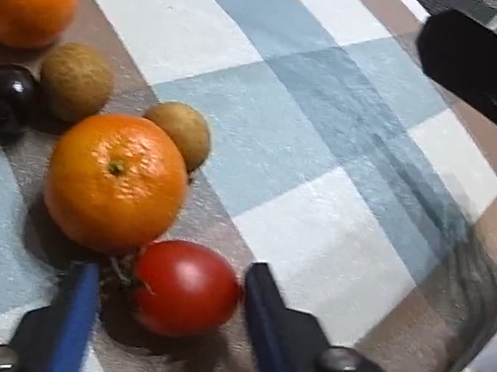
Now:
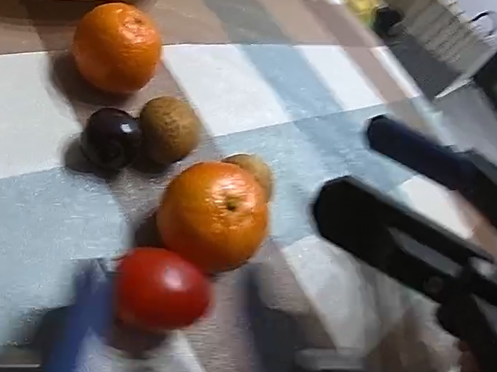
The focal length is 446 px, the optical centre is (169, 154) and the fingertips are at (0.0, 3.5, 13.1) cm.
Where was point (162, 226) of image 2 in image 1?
[47, 198]
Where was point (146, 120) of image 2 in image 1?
[44, 73]
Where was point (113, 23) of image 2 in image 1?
out of view
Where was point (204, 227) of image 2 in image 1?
[79, 197]
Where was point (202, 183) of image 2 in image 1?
[87, 143]
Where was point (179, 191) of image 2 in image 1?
[57, 154]
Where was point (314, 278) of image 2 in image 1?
[277, 255]
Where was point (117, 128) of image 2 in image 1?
[7, 87]
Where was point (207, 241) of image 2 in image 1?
[85, 214]
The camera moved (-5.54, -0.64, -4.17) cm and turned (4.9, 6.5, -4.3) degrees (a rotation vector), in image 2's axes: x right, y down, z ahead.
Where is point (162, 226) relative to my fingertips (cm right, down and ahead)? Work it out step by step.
Same point in image 1: (47, 198)
Lens distortion: small
Without the rotation = (47, 198) rotated by (-4.9, -6.5, 4.3) degrees = (-16, 228)
Shift in x = -16 - 162 = -178 px
Pixels from centre = -16 - 169 = -185 px
Depth = (focal length * move right - pixels from centre * move ahead) / shift = (446 * (-5.54) - (-185) * (-4.17)) / (-178) = (-2470.84 - 771.45) / (-178) = -3242.29 / (-178) = 18.2 cm
Right of the camera = (x - centre x) * depth / focal length = (162 - 169) * 18.2 / 446 = -0.3 cm
Down from the camera = (y - centre y) * depth / focal length = (226 - 154) * 18.2 / 446 = 2.9 cm
From the fingertips = (right, down, depth) - fingertips = (-0.3, 2.9, 18.2) - (0.0, 3.5, 13.1) = (-0.3, -0.6, 5.1) cm
Between the fingers? no
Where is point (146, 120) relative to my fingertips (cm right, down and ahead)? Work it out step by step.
Same point in image 1: (44, 73)
Lens distortion: small
Without the rotation = (44, 73) rotated by (-4.9, -6.5, 4.3) degrees = (-5, 98)
Shift in x = -5 - 146 = -151 px
Pixels from centre = -5 - 169 = -174 px
Depth = (focal length * move right - pixels from centre * move ahead) / shift = (446 * (-5.54) - (-174) * (-4.17)) / (-151) = (-2470.84 - 725.58) / (-151) = -3196.42 / (-151) = 21.2 cm
Right of the camera = (x - centre x) * depth / focal length = (146 - 169) * 21.2 / 446 = -1.1 cm
Down from the camera = (y - centre y) * depth / focal length = (120 - 154) * 21.2 / 446 = -1.6 cm
From the fingertips = (right, down, depth) - fingertips = (-1.1, -1.6, 21.2) - (0.0, 3.5, 13.1) = (-1.1, -5.1, 8.1) cm
Between the fingers? no
